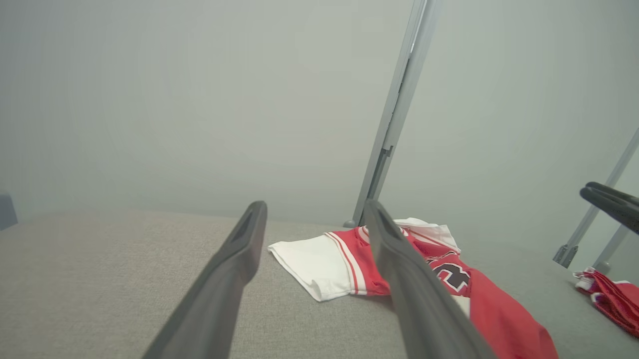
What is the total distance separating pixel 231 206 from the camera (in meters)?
0.697

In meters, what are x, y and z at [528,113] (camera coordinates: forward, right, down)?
(0.757, 0.659, -0.250)

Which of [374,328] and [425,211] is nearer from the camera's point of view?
[374,328]

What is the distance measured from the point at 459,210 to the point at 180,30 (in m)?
0.963

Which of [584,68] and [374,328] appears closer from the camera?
[374,328]

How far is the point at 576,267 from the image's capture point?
108.7 centimetres

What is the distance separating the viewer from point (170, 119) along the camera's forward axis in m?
0.580

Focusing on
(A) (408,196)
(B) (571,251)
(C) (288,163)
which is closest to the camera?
(C) (288,163)

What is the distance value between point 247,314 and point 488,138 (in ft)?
2.799

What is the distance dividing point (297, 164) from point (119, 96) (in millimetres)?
444

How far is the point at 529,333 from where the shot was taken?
241 mm

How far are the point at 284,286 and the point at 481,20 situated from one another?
805 mm

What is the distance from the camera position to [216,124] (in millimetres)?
606

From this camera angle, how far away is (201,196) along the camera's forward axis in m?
0.669

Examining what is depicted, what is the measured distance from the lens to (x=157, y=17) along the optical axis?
1.626 ft

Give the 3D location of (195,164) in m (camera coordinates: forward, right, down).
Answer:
(0.633, -0.325, -0.072)

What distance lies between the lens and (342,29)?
581 millimetres

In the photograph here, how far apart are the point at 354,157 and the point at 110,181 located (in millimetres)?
646

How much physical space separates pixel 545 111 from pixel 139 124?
1.174 metres

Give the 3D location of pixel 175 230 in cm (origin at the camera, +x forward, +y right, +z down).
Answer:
(36.8, -22.0, 5.8)

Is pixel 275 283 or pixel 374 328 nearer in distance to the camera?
pixel 374 328

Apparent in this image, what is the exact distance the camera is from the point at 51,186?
581mm

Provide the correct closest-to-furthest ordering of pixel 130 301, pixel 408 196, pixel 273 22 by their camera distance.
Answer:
pixel 130 301, pixel 273 22, pixel 408 196
